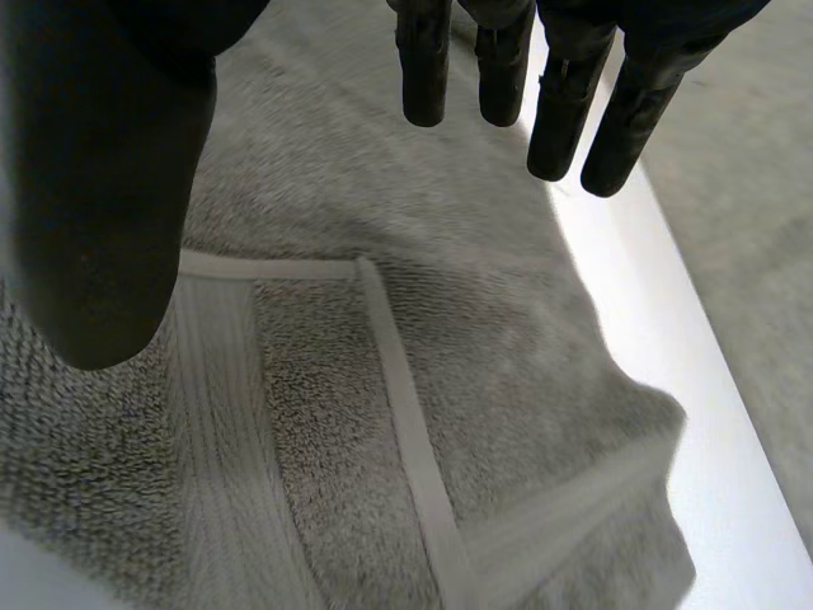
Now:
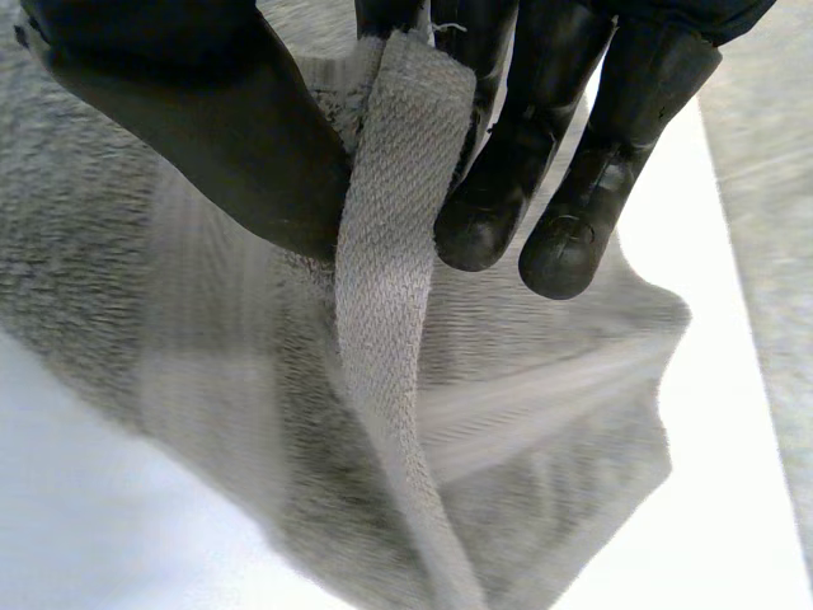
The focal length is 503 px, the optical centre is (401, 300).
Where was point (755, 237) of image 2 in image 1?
[731, 312]
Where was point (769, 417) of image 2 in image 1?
[782, 495]
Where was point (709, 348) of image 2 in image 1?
[707, 432]
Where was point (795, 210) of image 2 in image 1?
[764, 285]
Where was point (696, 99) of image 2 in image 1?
[653, 189]
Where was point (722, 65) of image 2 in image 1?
[670, 157]
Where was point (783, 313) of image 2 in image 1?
[773, 385]
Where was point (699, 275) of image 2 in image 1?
[684, 358]
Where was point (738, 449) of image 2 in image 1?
[758, 537]
